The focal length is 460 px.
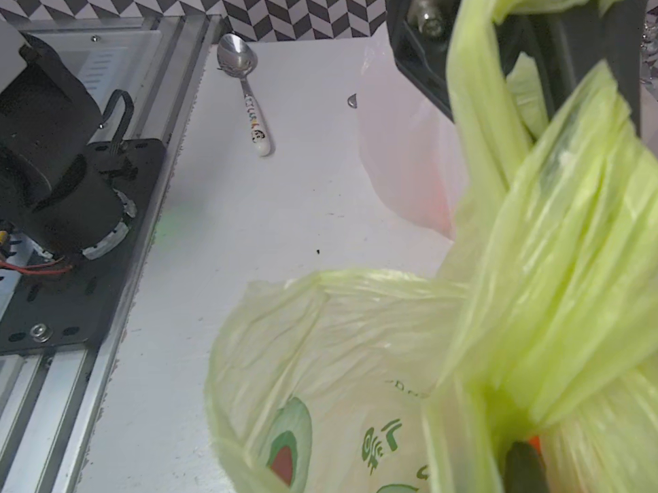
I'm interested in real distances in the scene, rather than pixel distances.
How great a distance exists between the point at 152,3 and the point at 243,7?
10.6 centimetres

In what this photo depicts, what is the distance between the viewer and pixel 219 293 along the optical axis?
414 millimetres

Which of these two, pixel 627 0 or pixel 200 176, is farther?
pixel 200 176

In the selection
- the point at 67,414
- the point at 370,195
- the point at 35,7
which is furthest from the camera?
the point at 35,7

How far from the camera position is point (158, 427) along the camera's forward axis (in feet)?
1.202

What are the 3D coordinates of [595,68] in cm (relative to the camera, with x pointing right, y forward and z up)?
(5.0, 7.5, 3.2)

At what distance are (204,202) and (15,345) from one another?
0.519 feet

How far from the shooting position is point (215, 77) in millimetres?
570

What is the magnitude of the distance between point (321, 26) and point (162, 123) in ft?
0.759

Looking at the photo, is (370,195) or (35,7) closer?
(370,195)

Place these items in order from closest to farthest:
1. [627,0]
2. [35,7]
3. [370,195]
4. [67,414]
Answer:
[627,0], [67,414], [370,195], [35,7]

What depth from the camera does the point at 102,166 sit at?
1.585 ft

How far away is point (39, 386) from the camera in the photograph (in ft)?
1.314

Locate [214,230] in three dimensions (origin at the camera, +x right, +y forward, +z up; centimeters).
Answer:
(-9.4, 44.9, 1.5)

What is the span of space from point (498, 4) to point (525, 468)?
0.244ft

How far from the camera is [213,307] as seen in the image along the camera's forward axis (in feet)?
1.339

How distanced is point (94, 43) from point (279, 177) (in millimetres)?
316

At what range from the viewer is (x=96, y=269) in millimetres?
431

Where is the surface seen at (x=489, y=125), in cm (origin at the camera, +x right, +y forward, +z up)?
(3.0, 8.0, 2.1)

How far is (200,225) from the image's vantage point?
45.4 centimetres

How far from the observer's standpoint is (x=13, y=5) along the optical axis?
0.660 metres

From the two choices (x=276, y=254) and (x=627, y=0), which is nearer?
(x=627, y=0)

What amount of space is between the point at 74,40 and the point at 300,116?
307 mm
